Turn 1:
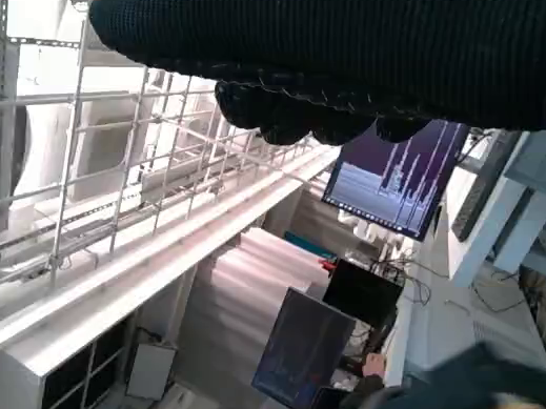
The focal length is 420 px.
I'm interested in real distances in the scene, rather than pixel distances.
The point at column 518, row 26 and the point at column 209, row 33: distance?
4 cm.
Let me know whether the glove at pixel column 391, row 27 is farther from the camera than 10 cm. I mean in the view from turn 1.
No.
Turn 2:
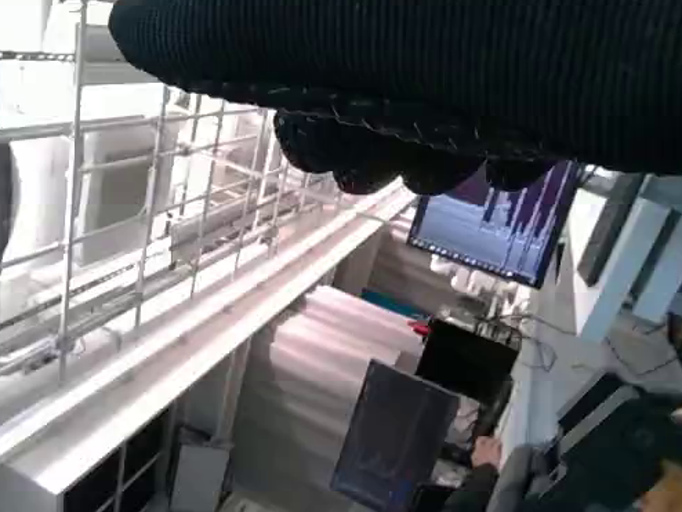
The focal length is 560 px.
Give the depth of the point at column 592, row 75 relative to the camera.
5 cm.
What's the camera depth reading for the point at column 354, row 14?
6 cm.
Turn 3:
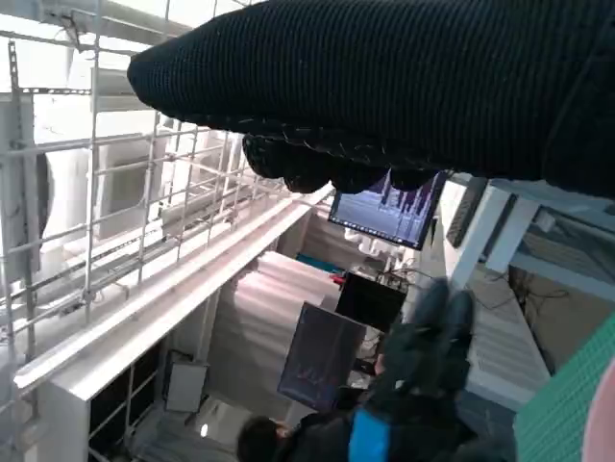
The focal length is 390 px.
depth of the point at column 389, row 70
7 cm.
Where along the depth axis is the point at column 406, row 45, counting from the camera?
7 cm.
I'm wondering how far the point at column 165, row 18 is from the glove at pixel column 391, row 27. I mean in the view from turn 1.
4 cm.
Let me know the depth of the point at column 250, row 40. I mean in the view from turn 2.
7 cm.
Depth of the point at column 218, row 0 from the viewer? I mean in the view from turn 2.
7 cm.
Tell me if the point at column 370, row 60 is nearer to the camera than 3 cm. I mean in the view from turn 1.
No.
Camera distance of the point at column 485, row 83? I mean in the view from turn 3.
6 cm.
